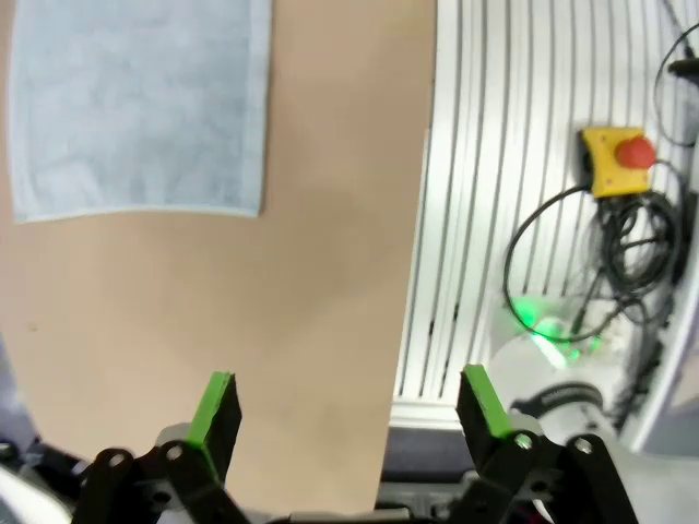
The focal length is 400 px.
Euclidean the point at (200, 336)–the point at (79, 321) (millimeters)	179
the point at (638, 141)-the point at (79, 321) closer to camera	point at (638, 141)
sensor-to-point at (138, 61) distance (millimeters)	307
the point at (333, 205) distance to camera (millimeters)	340
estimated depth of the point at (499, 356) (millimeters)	512
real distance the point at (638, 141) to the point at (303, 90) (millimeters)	345
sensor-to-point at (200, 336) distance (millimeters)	398
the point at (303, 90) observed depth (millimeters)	309
